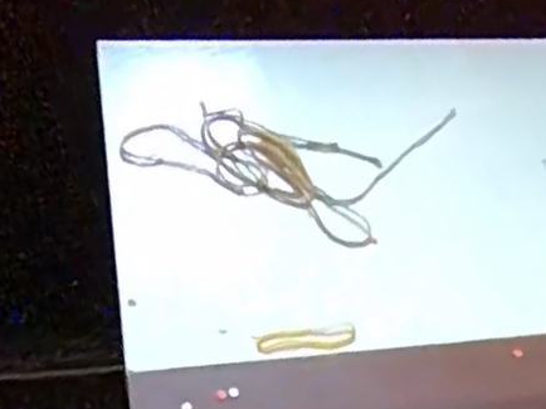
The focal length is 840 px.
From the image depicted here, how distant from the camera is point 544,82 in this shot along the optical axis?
72.8cm

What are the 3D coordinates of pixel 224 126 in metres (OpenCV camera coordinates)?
(-0.032, -0.052, 0.561)

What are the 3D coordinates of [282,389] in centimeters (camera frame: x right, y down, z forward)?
(0.5, 9.2, 41.8)

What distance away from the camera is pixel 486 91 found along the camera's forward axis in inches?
27.99

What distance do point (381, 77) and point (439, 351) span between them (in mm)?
279

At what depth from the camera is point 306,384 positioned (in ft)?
1.381

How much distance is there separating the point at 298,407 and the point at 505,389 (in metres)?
0.113

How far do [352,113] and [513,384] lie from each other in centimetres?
28.0

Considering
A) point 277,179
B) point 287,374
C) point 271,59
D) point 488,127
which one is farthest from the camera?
point 488,127

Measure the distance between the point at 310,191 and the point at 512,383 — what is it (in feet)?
0.563

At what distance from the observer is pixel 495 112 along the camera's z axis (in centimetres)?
71.8

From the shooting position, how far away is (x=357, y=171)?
55.3 centimetres

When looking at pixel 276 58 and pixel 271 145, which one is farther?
pixel 276 58

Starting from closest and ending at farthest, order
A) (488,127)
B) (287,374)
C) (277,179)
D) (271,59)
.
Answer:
(287,374), (277,179), (271,59), (488,127)

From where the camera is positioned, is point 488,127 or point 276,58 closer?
point 276,58

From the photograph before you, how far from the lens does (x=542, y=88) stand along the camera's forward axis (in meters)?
0.729

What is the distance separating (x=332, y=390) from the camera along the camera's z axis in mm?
419

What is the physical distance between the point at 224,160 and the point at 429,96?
0.220 m

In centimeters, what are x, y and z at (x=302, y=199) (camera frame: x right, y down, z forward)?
(1.9, -0.3, 52.9)

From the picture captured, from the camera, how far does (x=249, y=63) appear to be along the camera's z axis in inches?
24.62

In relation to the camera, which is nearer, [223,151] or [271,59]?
[223,151]

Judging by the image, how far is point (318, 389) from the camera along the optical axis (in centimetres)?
41.9

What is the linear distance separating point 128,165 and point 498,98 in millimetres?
343
